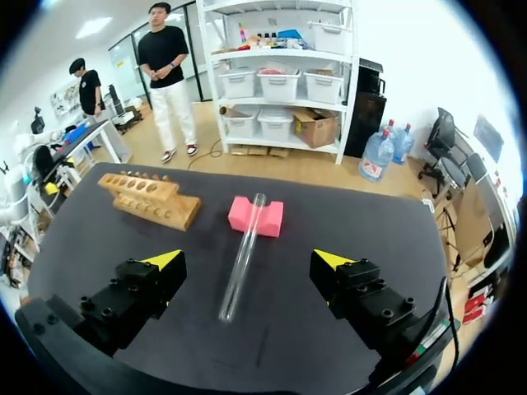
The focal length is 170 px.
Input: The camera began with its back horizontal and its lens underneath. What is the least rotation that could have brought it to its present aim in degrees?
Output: 40 degrees
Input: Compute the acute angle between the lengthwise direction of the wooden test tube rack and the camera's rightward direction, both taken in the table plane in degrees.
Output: 11 degrees
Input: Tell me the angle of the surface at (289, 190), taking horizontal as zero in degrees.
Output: 0 degrees
